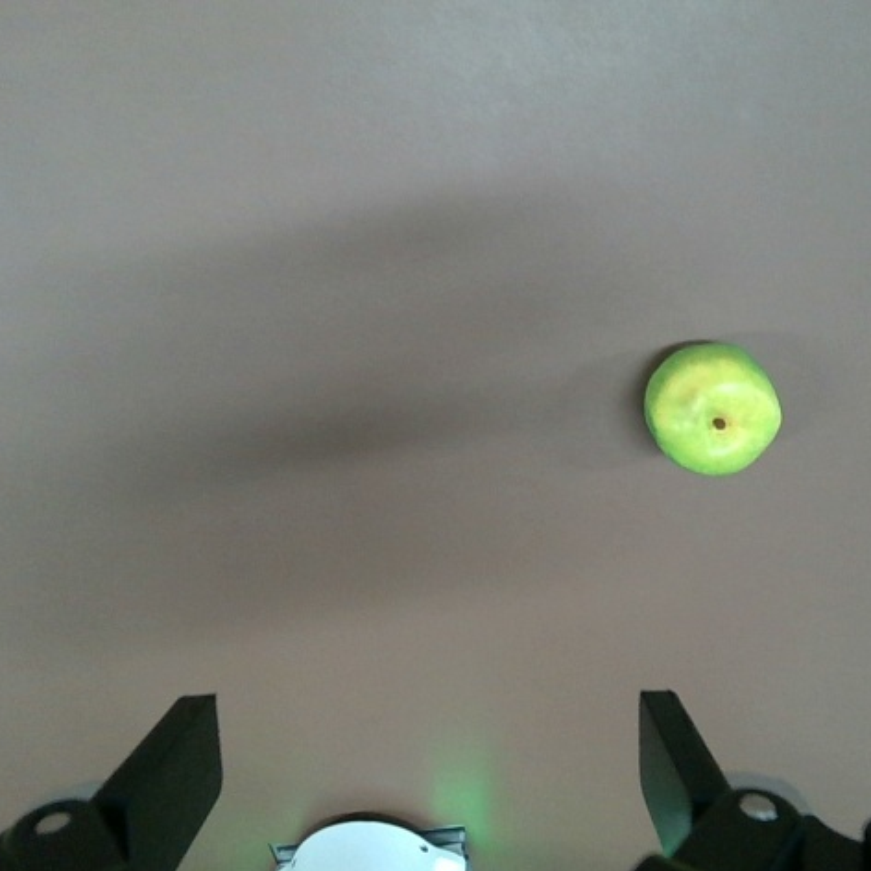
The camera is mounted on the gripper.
What's the grasp width for the apple?
Answer:
Just about 8.3cm.
